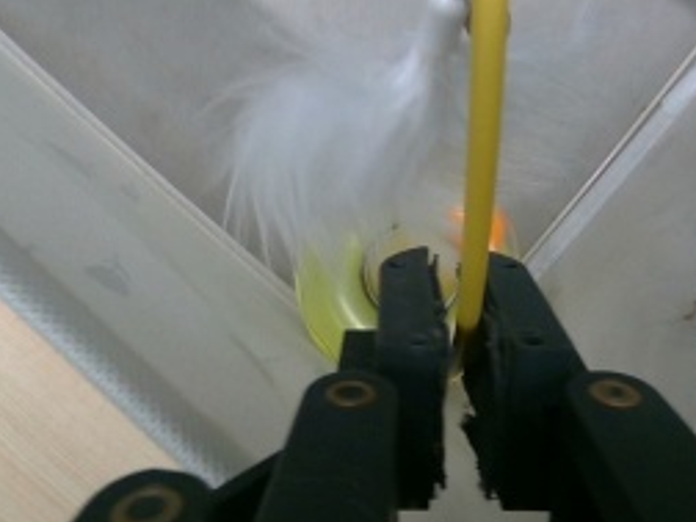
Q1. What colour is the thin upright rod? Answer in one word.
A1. Yellow

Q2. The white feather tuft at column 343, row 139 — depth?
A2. approx. 27.3 cm

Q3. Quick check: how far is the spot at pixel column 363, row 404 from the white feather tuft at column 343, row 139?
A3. approx. 21.3 cm

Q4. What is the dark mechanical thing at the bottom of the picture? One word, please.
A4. Gripper

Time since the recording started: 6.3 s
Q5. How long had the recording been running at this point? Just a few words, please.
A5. 6.3 seconds

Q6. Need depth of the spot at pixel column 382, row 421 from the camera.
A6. approx. 6.8 cm

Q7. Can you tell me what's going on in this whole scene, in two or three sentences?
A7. A black gripper reaches down beside a thin yellow rod inside what looks like a pale grey tray or box. Behind its jaws are a rounded yellow-green object with a bit of orange nearby and a wispy white tuft. A light wood-like surface shows at the lower left.

